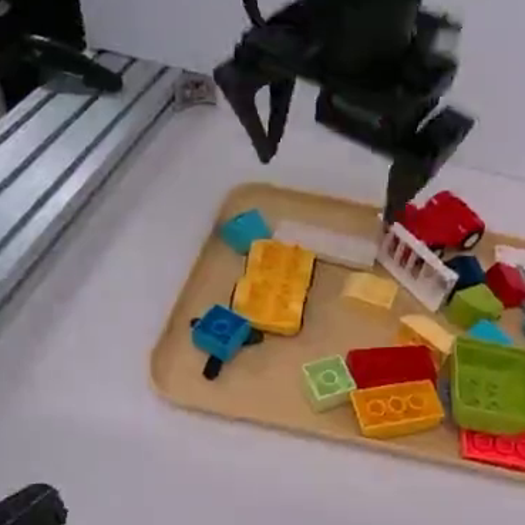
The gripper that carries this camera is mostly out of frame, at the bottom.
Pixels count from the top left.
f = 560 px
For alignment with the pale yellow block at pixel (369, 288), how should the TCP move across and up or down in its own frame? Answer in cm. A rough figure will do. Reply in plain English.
Aligning the claw with the pale yellow block at pixel (369, 288) in the gripper's own frame takes 3 centimetres to the right and 12 centimetres down.

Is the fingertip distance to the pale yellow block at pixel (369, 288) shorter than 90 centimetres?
yes

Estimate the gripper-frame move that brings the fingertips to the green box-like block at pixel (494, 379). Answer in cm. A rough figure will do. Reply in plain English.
Using the gripper's own axes, the move from the fingertips to the green box-like block at pixel (494, 379) is 13 centimetres to the right, 17 centimetres down and 30 centimetres forward.

